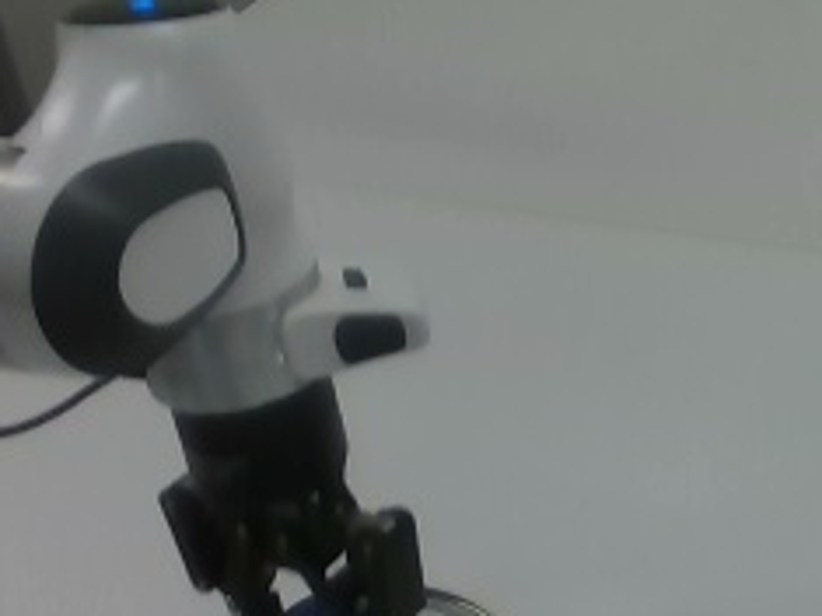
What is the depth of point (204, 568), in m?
1.061
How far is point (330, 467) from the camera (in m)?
0.993
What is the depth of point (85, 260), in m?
0.825
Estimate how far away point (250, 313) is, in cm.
93.2
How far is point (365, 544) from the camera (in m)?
0.983
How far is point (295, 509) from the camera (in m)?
1.001
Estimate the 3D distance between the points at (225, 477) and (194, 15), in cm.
21.7
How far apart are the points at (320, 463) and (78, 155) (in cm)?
20.7
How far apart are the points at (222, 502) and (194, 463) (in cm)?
2.2
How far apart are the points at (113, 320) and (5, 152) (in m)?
0.084
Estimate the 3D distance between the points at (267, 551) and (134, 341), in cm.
20.5
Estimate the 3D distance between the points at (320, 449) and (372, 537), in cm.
4.8
